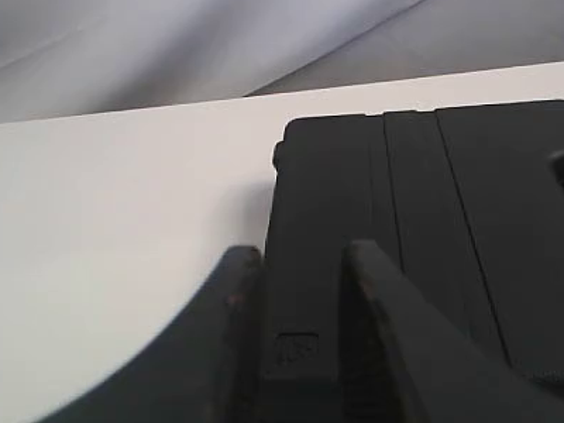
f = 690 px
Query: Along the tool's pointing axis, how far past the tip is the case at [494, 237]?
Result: 217 mm
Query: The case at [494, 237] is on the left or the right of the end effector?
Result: right
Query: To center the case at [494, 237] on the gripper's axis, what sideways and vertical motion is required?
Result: 102 mm to the right and 103 mm down
